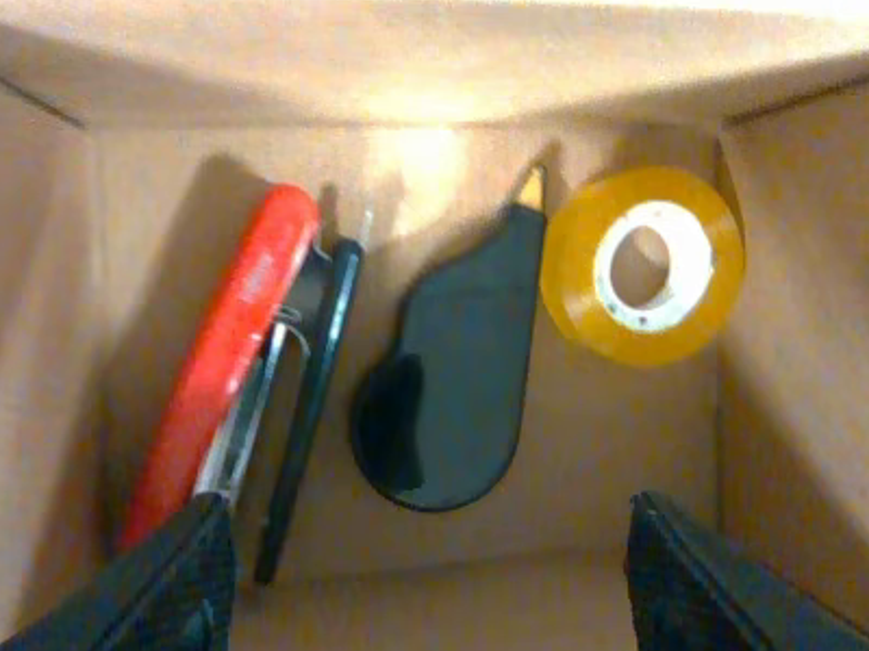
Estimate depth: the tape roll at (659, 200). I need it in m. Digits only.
0.197
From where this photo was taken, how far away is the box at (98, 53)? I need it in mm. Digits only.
124
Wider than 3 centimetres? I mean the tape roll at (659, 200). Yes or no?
Yes.
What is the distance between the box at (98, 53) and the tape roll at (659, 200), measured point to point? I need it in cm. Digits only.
14.3
